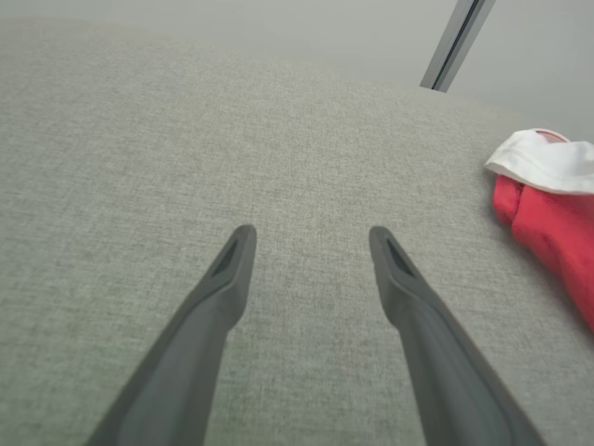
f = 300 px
Work out how far pixel (228, 108) is from pixel (276, 242). [centimeters] Answer: around 12.0 cm
Work out how far pixel (395, 159) is from pixel (435, 31). [centimeters] Answer: around 52.2 cm
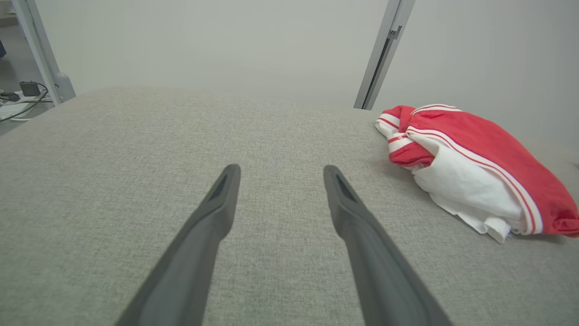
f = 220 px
Work out how far pixel (48, 310) is from pixel (332, 263). [centimeters] Answer: around 18.2 cm
Work out how far pixel (253, 301) is from pixel (213, 28). [centimeters] Answer: around 67.4 cm
